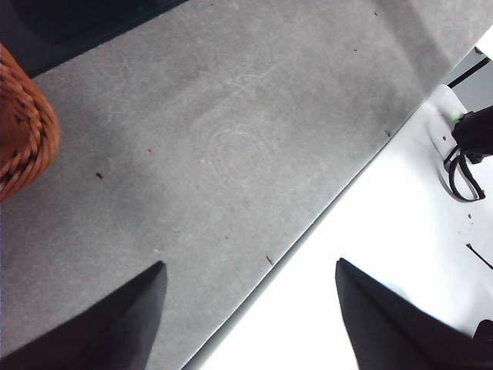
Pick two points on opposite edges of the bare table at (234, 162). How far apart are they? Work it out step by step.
True size ≈ 24.2 cm
Opposite edges: (101, 45), (308, 227)
Size in the image = √((308 - 101)² + (227 - 45)²) = 276 px
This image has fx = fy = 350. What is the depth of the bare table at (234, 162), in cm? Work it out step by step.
Distance from the camera = focal length · true size / size in the image = 350 · 24.2 / 276 = 30.7 cm
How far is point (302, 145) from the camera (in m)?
0.36
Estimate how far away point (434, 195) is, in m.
0.43
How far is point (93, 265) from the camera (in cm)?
25.3
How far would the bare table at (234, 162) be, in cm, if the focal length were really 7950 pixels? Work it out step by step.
Distance from the camera = focal length · true size / size in the image = 7950 · 24.2 / 276 = 697.1 cm
